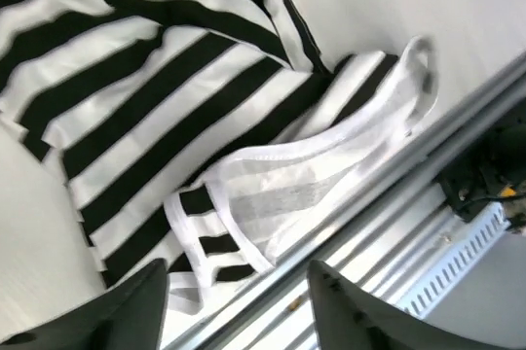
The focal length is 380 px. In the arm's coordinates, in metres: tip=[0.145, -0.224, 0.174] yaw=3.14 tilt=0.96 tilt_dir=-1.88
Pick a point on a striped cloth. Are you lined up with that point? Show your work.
Striped cloth: at (129, 86)
Going straight down, the gripper lands at: (162, 251)
Offset right in the picture ≈ -0.028 m
Offset up in the picture ≈ 0.123 m
Picture right, in the arm's axes = (cos(yaw), sin(yaw)) = (cos(3.14), sin(3.14)) = (-1.000, 0.002)
Picture up, in the arm's axes = (-sin(yaw), cos(yaw)) = (-0.002, -1.000)
Move = offset right × picture right + offset up × picture up = -0.028 × (-1.000, 0.002) + 0.123 × (-0.002, -1.000) = (0.028, -0.123) m
New position = tip + move = (0.145, -0.224) + (0.028, -0.123) = (0.173, -0.347) m
Length of the move = √(0.028² + (-0.123)²) = 0.126 m
Lined up (within 0.02 m)? 0.126 ≥ 0.02, so no
